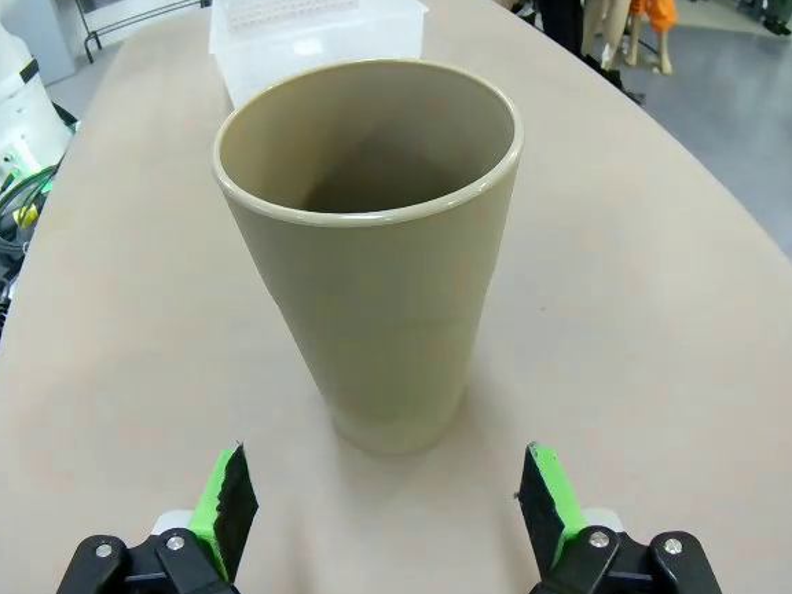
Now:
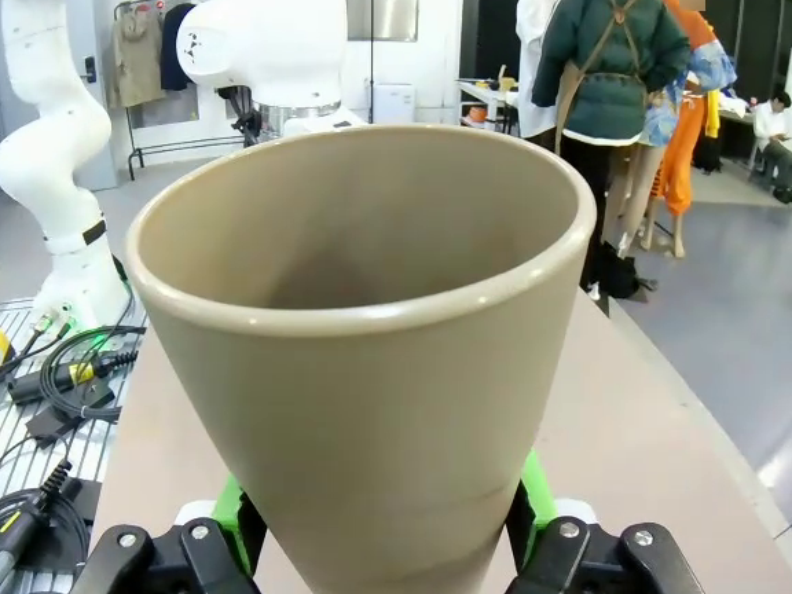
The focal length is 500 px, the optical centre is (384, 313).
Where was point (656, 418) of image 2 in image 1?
[648, 147]
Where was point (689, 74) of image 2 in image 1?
out of view
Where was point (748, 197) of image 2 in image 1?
[738, 25]
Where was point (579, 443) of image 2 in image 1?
[556, 165]
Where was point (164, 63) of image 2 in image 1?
out of view
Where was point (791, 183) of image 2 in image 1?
[782, 15]
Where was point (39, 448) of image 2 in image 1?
out of view
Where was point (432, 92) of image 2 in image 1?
out of view
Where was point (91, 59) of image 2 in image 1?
out of view
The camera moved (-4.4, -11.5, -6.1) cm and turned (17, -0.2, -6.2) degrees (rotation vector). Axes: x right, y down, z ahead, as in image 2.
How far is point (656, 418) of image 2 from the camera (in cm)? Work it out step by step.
In image 1: (648, 147)
Lens distortion: too large to triangulate
Depth ≈ 46.6 cm
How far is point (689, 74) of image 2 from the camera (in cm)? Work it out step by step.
In image 1: out of view, so can't triangulate
Depth ≈ 166.6 cm
